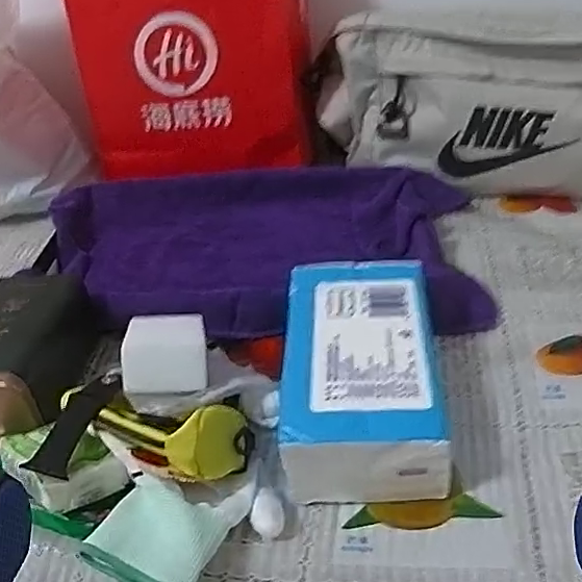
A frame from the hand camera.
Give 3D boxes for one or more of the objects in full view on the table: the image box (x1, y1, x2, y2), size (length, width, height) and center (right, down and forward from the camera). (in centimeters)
1. blue and white box: [278, 261, 452, 504]; [14.8, 8.9, 6.0]; [4.2, 5.5, 38.5] cm

